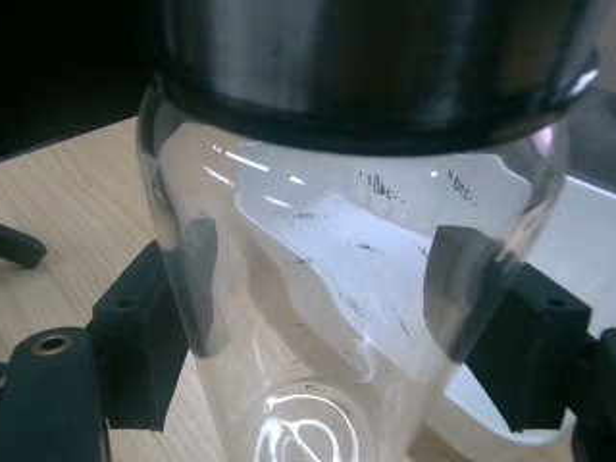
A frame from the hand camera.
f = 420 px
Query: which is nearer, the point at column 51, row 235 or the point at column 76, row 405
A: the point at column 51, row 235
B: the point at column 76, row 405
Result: B
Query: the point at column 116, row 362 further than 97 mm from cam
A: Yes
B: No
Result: B
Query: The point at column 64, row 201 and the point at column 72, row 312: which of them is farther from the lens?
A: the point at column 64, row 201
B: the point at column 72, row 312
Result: A
